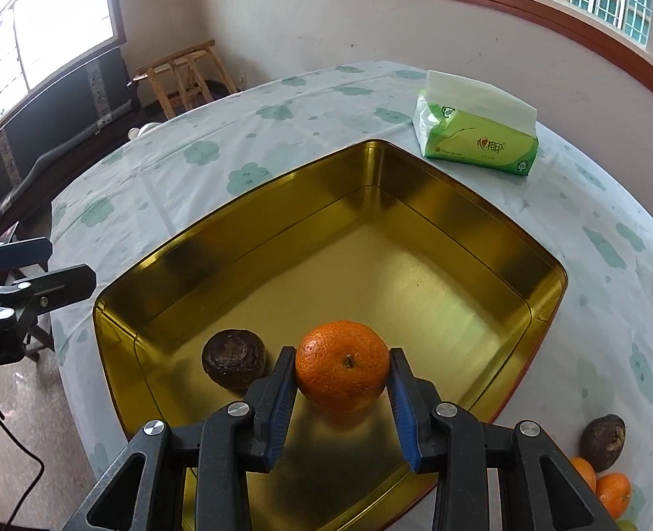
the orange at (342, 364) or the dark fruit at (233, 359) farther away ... the dark fruit
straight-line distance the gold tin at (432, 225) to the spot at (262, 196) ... 13.1 cm
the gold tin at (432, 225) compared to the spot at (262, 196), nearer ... the spot at (262, 196)
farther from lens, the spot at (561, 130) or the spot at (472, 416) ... the spot at (561, 130)
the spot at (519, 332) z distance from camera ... 16.0 cm
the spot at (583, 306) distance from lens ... 16.7 cm
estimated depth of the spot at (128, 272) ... 14.0 cm
